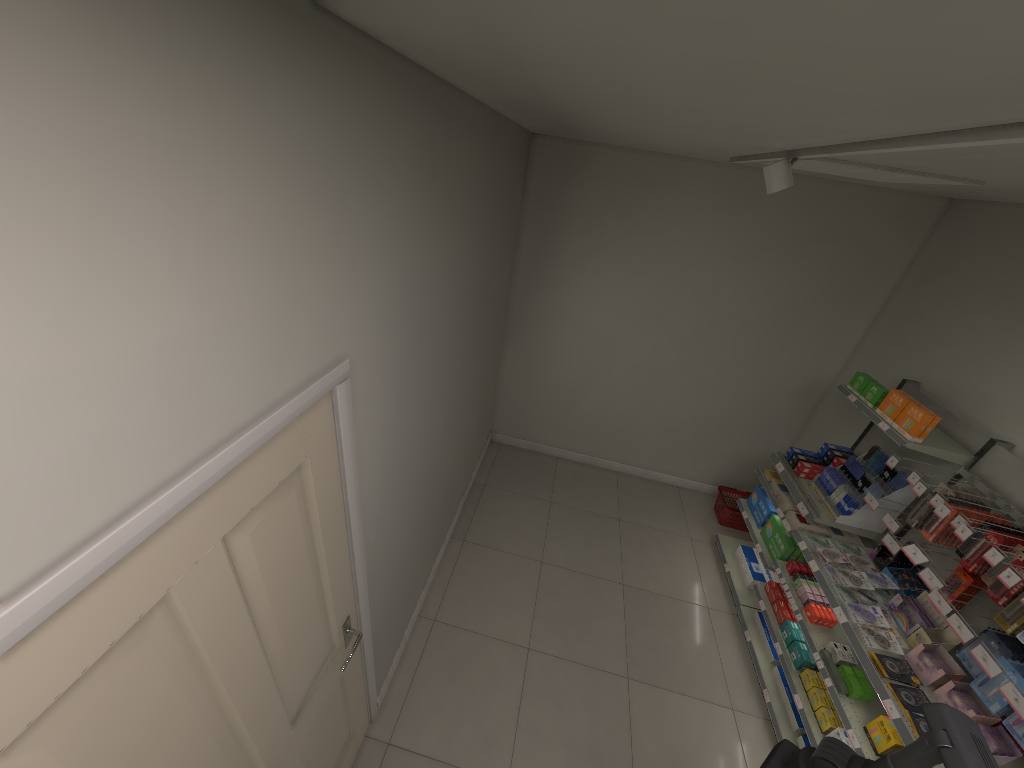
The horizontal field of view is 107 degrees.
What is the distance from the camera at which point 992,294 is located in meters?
2.021

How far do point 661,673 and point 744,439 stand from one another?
6.685ft

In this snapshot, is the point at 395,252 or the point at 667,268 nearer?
the point at 395,252

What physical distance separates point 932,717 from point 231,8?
187.8cm

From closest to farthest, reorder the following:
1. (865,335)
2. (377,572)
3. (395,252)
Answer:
1. (395,252)
2. (377,572)
3. (865,335)

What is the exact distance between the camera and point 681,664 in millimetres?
2374

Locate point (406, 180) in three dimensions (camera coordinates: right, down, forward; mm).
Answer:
(-291, -561, 1056)

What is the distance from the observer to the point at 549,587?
268.4cm

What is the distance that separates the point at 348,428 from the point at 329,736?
129.7 centimetres

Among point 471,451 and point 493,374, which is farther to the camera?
point 493,374

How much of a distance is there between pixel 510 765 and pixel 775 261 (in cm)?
341.6

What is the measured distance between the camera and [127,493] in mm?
508

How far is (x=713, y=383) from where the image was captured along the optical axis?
10.589ft

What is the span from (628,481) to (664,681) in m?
1.685

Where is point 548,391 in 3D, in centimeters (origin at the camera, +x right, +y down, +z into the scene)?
(34.1, 7.0, 358.2)

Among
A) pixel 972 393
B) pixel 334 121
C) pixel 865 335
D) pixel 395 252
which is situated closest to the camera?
pixel 334 121

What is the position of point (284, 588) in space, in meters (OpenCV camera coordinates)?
(-0.550, 0.495, 0.927)

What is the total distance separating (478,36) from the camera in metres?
0.666

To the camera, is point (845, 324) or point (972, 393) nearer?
point (972, 393)

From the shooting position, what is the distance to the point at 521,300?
10.557 feet

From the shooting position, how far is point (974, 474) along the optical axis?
1845mm

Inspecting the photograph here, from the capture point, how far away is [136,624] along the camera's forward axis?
1.893 feet

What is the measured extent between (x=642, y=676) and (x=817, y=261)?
2.948m
